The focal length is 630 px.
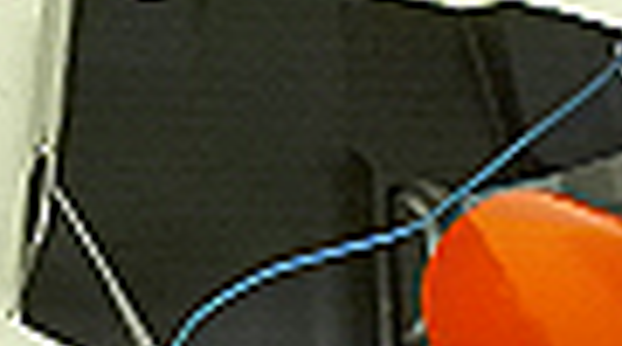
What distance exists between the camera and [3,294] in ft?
2.232

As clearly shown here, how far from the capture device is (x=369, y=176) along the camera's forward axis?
45.6 centimetres

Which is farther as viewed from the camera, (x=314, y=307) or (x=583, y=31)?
(x=583, y=31)

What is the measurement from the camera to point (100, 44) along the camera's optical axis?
0.468 m

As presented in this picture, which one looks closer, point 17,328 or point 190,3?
point 190,3

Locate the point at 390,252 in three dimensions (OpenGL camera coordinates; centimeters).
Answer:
(5.5, -5.5, -43.4)

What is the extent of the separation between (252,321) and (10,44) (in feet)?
1.612

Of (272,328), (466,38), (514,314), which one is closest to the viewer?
(514,314)

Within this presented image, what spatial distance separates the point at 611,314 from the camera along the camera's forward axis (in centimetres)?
10.1

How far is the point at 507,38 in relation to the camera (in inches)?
25.23

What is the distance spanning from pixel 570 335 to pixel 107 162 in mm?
381

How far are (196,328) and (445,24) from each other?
435 mm

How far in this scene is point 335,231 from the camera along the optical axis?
0.466 meters

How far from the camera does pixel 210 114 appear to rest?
18.80 inches

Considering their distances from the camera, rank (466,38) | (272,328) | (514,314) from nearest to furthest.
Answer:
(514,314) < (272,328) < (466,38)

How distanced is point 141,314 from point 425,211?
0.631 ft

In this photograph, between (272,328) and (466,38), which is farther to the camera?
(466,38)

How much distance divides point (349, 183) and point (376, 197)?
34mm

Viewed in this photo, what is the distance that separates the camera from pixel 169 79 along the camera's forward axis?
18.81 inches

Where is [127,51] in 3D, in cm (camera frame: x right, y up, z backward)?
(-13.6, 9.1, -47.4)

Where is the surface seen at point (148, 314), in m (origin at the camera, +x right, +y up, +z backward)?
(-0.101, -0.089, -0.406)

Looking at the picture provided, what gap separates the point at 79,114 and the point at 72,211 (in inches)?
2.79

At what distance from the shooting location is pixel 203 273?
0.428 m
